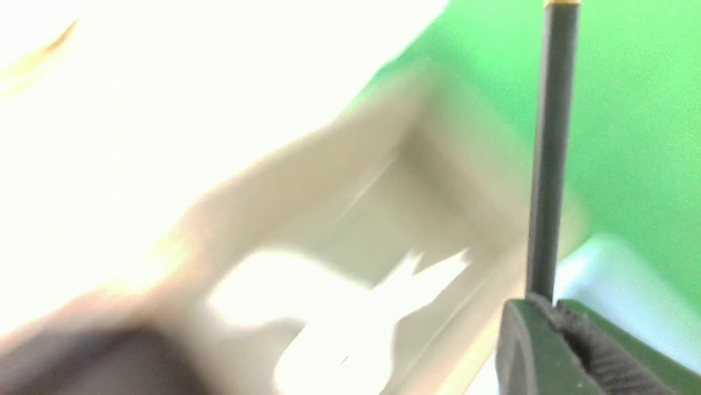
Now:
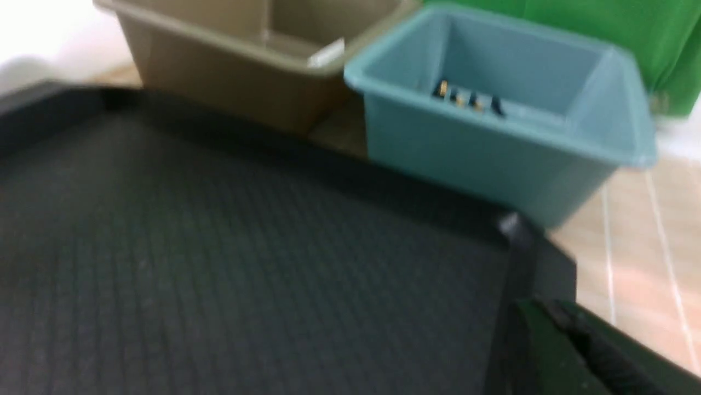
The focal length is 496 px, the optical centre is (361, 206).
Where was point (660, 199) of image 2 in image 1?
out of view
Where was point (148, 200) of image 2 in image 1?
out of view
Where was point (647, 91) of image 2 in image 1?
out of view
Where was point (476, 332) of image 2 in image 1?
out of view
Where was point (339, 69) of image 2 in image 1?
out of view
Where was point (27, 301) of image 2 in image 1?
out of view
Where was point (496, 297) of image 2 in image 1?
out of view
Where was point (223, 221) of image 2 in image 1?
out of view
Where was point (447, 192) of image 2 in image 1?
out of view
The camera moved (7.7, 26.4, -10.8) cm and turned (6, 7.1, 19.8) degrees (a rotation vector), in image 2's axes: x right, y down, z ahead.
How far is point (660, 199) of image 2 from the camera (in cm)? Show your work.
Match in image 1: out of view, so can't triangulate
Depth: about 49.0 cm
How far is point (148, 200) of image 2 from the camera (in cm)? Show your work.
Match in image 1: out of view, so can't triangulate
Depth: about 36.4 cm
